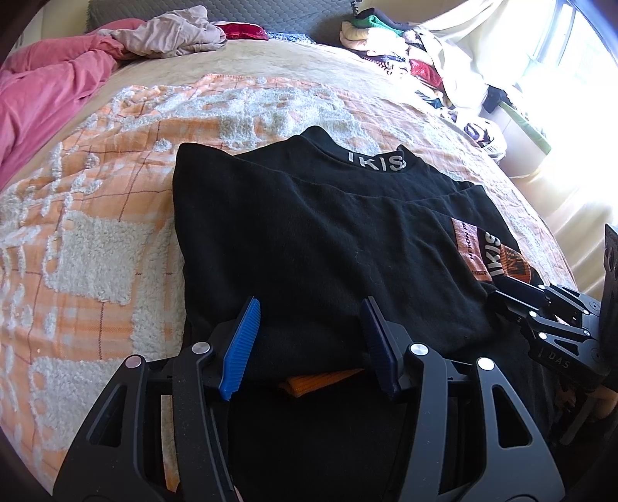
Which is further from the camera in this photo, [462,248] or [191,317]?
[462,248]

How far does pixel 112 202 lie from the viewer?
0.147 meters

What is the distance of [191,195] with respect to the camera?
142 millimetres

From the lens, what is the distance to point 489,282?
178mm

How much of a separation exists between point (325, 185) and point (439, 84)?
1778 millimetres

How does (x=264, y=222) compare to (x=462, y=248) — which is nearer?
(x=264, y=222)

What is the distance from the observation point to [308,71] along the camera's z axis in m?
0.556

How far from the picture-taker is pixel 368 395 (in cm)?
10.8

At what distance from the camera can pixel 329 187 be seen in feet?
0.604

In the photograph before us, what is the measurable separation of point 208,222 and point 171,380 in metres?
0.097

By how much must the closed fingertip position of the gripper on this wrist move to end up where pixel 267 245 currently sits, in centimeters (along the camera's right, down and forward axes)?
(-2.3, -3.5, 0.3)

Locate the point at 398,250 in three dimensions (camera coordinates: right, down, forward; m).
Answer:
(0.065, 0.003, 0.163)

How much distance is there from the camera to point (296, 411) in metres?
0.094

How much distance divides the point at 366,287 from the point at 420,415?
0.090 metres

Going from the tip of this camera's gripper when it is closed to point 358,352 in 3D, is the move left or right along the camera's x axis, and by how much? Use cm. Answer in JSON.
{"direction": "right", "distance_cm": 2.5}

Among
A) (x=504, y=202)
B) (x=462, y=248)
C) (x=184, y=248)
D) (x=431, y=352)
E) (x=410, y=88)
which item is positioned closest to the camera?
(x=431, y=352)

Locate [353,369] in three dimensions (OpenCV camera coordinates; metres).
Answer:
(0.023, 0.062, 0.108)

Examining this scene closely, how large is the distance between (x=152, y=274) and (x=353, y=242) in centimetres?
13.4

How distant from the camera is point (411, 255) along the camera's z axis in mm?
164

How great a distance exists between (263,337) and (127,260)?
0.365 feet

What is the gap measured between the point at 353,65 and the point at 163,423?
3.967 ft

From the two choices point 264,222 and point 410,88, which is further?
point 410,88

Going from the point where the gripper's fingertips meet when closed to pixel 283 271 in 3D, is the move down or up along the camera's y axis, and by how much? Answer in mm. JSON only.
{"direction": "up", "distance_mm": 21}

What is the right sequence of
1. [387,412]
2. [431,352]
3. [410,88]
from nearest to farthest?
[431,352], [387,412], [410,88]

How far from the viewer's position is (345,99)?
42.4cm

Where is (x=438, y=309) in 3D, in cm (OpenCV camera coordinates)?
(8.7, 4.3, 13.8)

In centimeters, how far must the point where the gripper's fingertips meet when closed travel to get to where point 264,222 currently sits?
5.7
